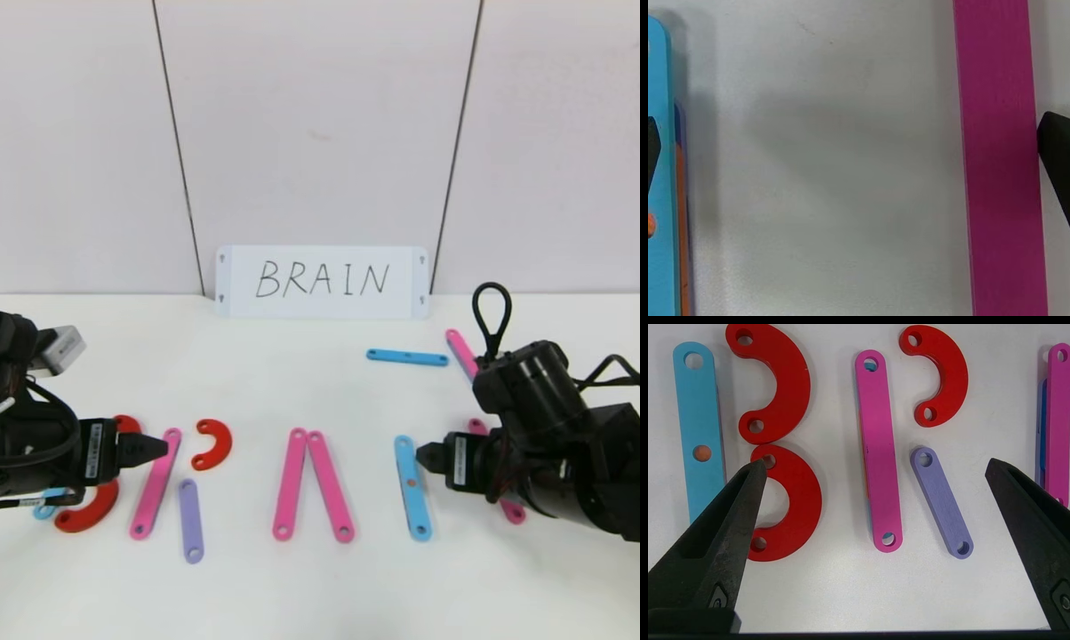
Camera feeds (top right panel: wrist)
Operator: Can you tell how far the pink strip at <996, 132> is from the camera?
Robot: Somewhere near 12.9 cm.
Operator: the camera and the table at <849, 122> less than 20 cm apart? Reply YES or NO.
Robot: YES
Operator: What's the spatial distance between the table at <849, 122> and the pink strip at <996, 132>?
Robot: My estimate is 3.9 cm.
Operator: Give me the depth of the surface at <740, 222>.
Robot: That's 14.4 cm.
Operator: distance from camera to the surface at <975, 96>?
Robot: Maybe 12.9 cm.
